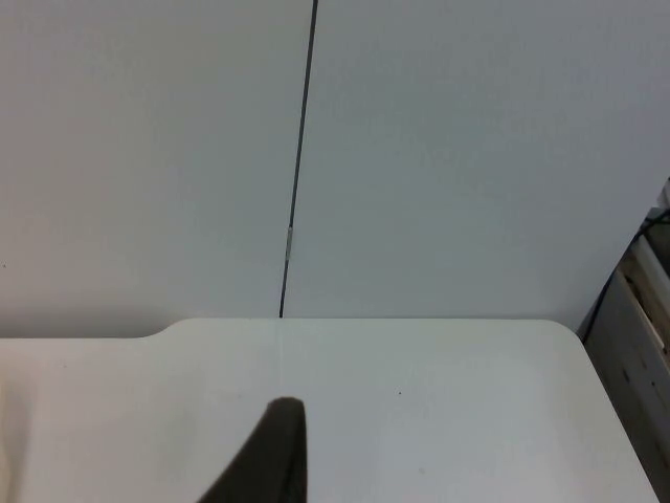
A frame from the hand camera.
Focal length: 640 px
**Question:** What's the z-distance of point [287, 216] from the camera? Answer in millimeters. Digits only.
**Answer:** 671

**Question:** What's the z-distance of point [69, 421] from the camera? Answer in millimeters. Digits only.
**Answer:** 645

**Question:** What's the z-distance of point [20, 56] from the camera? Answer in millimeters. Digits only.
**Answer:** 517

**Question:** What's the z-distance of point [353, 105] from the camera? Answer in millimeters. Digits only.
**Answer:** 585

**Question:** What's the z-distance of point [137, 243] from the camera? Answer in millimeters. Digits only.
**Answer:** 674

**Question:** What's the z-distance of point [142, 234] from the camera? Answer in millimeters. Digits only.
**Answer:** 666

